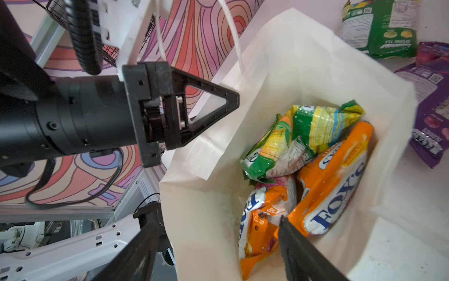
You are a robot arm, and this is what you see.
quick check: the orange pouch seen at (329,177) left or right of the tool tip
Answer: I'm going with right.
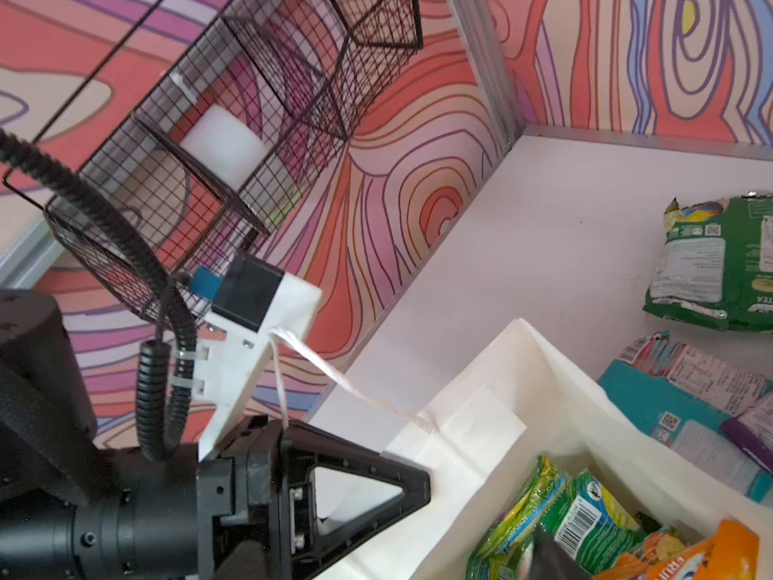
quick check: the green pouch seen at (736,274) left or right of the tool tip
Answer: I'm going with right.
